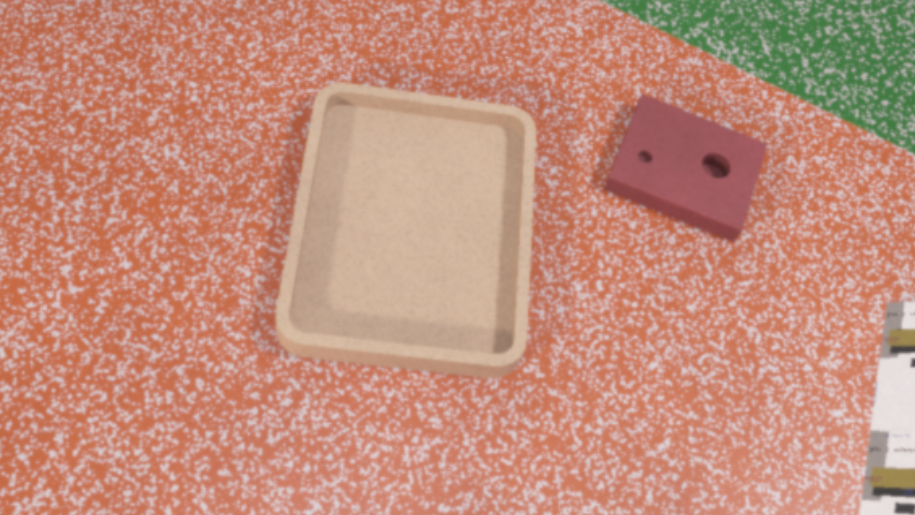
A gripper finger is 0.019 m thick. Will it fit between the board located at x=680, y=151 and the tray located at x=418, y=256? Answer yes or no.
Yes

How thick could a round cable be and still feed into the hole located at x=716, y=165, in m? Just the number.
0.015

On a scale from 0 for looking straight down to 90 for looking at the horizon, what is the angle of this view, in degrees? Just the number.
29

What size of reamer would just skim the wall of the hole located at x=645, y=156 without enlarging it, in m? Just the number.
0.007

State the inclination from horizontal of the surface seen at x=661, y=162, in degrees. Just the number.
0

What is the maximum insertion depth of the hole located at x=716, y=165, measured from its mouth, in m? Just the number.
0.010

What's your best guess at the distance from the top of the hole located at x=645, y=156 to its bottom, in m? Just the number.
0.004

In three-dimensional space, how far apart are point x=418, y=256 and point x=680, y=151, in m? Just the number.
0.141

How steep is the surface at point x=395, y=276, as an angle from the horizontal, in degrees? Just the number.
0

